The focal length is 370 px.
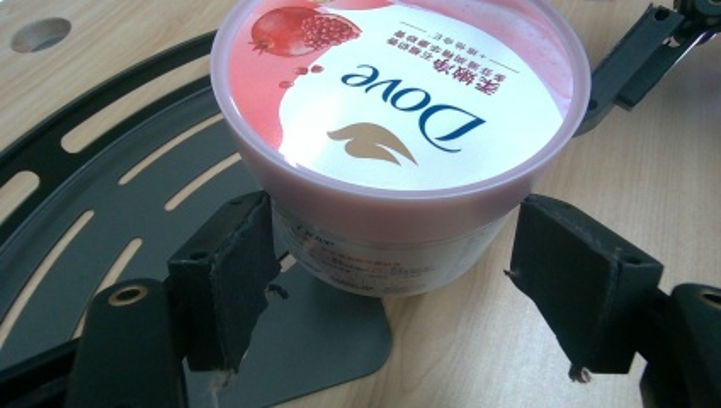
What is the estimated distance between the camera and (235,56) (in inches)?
3.23

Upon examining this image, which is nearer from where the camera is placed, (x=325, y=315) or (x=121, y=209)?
(x=325, y=315)

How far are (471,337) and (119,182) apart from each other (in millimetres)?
221

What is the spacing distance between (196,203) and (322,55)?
16.1 centimetres

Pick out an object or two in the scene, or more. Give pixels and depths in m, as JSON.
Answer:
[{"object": "tub", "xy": [400, 111], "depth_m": 0.075}]

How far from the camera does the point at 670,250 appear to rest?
0.608 feet

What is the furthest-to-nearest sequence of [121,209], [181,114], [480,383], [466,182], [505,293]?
1. [181,114]
2. [121,209]
3. [505,293]
4. [480,383]
5. [466,182]

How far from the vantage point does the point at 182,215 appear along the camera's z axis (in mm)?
210

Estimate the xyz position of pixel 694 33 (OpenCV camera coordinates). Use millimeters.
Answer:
(92, -47, 101)

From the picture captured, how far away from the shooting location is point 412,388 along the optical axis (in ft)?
0.522

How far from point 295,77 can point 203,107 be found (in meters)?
0.204

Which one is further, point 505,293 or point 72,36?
point 72,36

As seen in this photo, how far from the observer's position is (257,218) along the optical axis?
8.5 cm

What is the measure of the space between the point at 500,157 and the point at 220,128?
0.216 m

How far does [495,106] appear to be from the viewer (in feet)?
0.248

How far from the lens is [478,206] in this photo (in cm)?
7.1

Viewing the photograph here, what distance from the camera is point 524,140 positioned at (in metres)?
0.071

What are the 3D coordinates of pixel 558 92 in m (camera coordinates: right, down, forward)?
(0.042, -0.024, 0.078)
